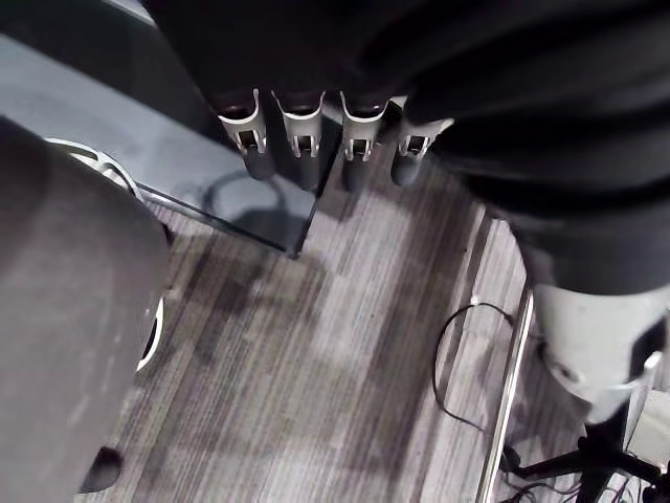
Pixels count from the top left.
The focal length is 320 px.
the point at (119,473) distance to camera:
53.5 cm
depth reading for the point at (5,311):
10.0 cm
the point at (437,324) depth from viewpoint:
80.2 cm
